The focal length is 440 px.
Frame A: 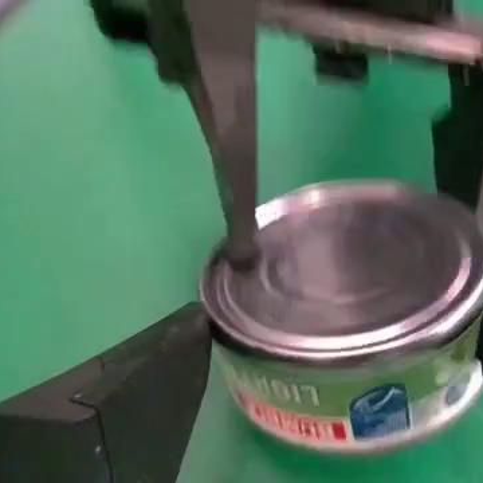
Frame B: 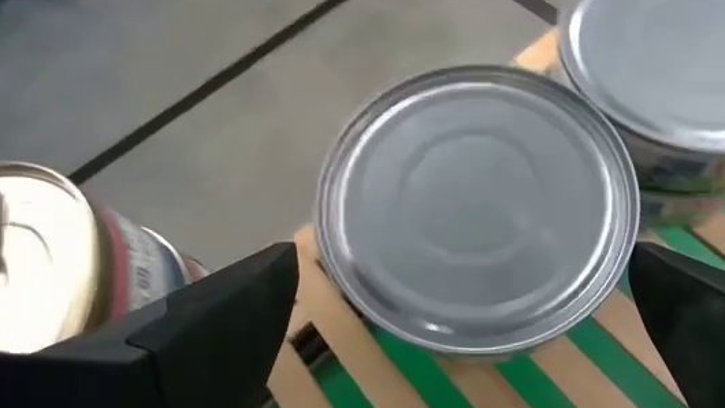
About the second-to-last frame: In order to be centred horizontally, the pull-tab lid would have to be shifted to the left.
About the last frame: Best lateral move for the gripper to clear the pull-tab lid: right.
